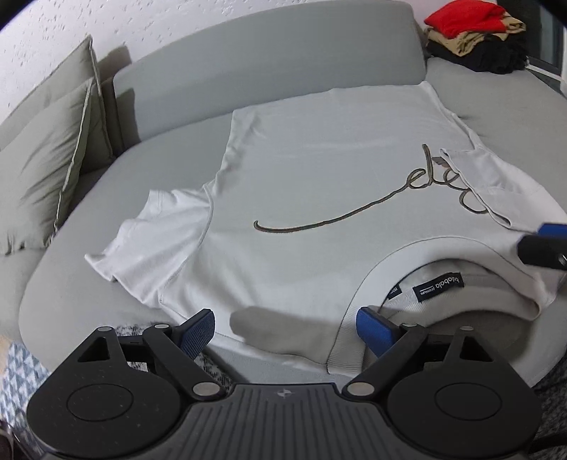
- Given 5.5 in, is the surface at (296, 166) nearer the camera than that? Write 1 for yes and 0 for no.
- 0
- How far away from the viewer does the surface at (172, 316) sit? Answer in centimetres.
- Looks like 19.5 cm.
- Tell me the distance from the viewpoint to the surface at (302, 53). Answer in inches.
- 19.0 in.
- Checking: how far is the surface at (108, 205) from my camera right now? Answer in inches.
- Looks like 15.9 in.
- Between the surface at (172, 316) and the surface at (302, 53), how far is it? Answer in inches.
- roughly 23.8 in
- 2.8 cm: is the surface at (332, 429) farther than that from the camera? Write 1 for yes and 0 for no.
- 1
